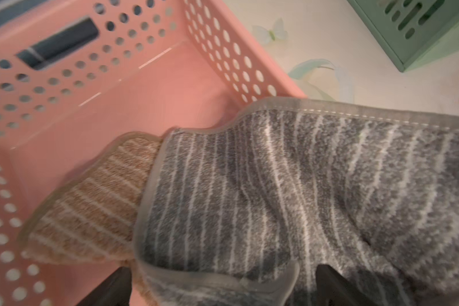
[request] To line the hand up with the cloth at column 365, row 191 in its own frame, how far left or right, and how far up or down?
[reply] right 76 mm, up 25 mm
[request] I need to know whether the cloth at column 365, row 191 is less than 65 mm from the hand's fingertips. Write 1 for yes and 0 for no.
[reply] 0
